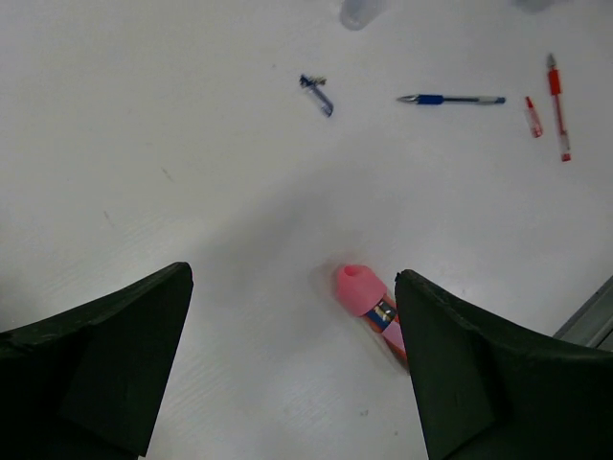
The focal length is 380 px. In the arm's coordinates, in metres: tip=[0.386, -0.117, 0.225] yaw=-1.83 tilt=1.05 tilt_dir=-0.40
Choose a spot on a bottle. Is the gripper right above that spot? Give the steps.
Bottle: pixel (360, 291)
Going straight down, the gripper lands at: (249, 283)
Error right in the picture ≈ 0.096 m
Error up in the picture ≈ -0.007 m
Picture right, in the arm's axes = (cos(yaw), sin(yaw)) = (cos(-1.83), sin(-1.83)) = (-0.256, -0.967)
Picture up, in the arm's axes = (-sin(yaw), cos(yaw)) = (0.967, -0.256)
Move = error right * picture right + error up * picture up = 0.096 * (-0.256, -0.967) + (-0.007) * (0.967, -0.256) = (-0.031, -0.091) m
New position = tip + move = (0.386, -0.117) + (-0.031, -0.091) = (0.355, -0.208) m
Distance to move = sqrt((-0.031)^2 + (-0.091)^2) = 0.096 m
Lined up (within 0.02 m)? 0.096 >= 0.02, so no
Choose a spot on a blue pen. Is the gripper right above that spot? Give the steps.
Blue pen: pixel (422, 100)
Going straight down, the gripper lands at: (249, 283)
Error right in the picture ≈ 0.182 m
Error up in the picture ≈ 0.200 m
Picture right, in the arm's axes = (cos(yaw), sin(yaw)) = (cos(-1.83), sin(-1.83)) = (-0.256, -0.967)
Picture up, in the arm's axes = (-sin(yaw), cos(yaw)) = (0.967, -0.256)
Move = error right * picture right + error up * picture up = 0.182 * (-0.256, -0.967) + 0.200 * (0.967, -0.256) = (0.147, -0.227) m
New position = tip + move = (0.386, -0.117) + (0.147, -0.227) = (0.533, -0.344) m
Distance to move = sqrt(0.147^2 + (-0.227)^2) = 0.270 m
Lined up (within 0.02 m)? 0.270 >= 0.02, so no
